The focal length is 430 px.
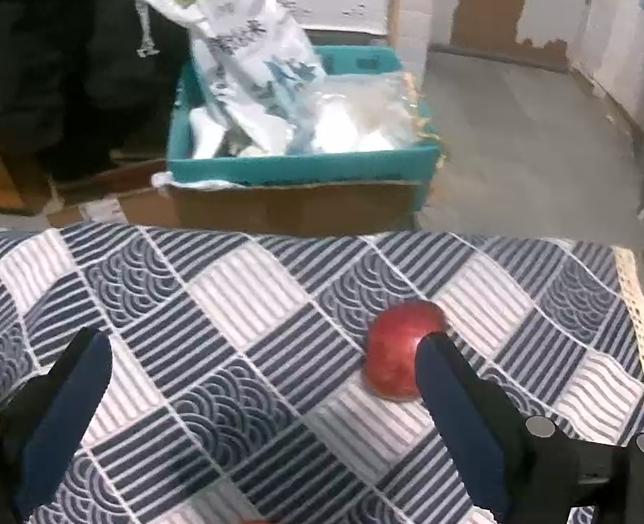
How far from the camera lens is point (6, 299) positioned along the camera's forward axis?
33.1cm

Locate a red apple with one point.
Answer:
(403, 350)

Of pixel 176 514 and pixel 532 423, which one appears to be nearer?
pixel 532 423

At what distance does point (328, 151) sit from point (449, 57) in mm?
1252

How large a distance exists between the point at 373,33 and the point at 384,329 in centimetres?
58.6

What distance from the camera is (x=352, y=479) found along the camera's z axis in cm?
29.0

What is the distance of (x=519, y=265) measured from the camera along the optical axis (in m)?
0.382

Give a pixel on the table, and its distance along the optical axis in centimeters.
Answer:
(281,273), 36.8 centimeters

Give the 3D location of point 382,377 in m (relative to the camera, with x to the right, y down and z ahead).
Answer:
(0.044, 0.082, 0.295)

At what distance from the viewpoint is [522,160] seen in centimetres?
112.9

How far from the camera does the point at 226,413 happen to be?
311mm

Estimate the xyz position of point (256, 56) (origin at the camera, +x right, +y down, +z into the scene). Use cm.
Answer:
(-8.2, -27.5, 52.5)

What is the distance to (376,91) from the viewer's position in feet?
1.656

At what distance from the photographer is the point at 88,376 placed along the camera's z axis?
0.091m

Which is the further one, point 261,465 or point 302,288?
point 302,288

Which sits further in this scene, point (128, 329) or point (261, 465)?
point (128, 329)

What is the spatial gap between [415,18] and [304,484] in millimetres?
1075

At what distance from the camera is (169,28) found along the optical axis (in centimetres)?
50.5

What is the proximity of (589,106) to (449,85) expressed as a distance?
621 mm
